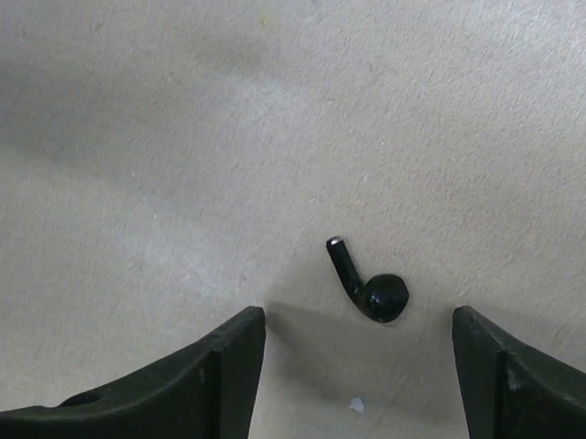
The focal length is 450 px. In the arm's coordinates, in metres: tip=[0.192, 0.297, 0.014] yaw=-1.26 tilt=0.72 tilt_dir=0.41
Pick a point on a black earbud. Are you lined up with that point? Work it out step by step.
Black earbud: at (381, 298)
Where the gripper would land if it went straight down: (359, 313)
Error right in the picture ≈ 0.008 m
Error up in the picture ≈ 0.008 m
Picture right, in the arm's axes = (cos(yaw), sin(yaw)) = (cos(-1.26), sin(-1.26)) = (0.306, -0.952)
Picture up, in the arm's axes = (-sin(yaw), cos(yaw)) = (0.952, 0.306)
Move = error right × picture right + error up × picture up = 0.008 × (0.306, -0.952) + 0.008 × (0.952, 0.306) = (0.010, -0.005) m
Target = tip + move = (0.192, 0.297) + (0.010, -0.005) = (0.202, 0.292) m
Length of the move = √(0.010² + (-0.005)²) = 0.011 m
Lined up (within 0.02 m)? 0.011 < 0.02, so yes
